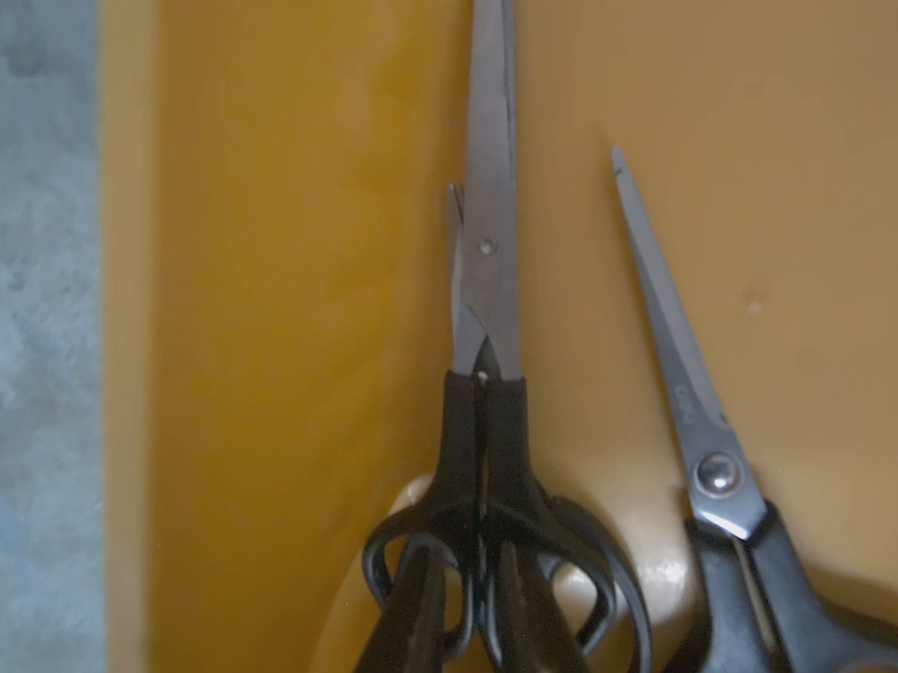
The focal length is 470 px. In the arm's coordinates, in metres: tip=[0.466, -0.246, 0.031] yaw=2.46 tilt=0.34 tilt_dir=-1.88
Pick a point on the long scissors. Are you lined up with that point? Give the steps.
Long scissors: at (828, 639)
Going straight down, the gripper lands at: (486, 507)
Offset right in the picture ~ 0.071 m
Offset up in the picture ~ -0.016 m
Picture right, in the arm's axes = (cos(yaw), sin(yaw)) = (cos(2.46), sin(2.46)) = (-0.777, 0.630)
Picture up, in the arm's axes = (-sin(yaw), cos(yaw)) = (-0.630, -0.777)
Move = offset right * picture right + offset up * picture up = 0.071 * (-0.777, 0.630) + (-0.016) * (-0.630, -0.777) = (-0.045, 0.057) m
New position = tip + move = (0.466, -0.246) + (-0.045, 0.057) = (0.421, -0.189) m
Distance to move = sqrt((-0.045)**2 + 0.057**2) = 0.073 m
Lined up (within 0.02 m)? 0.073 >= 0.02, so no
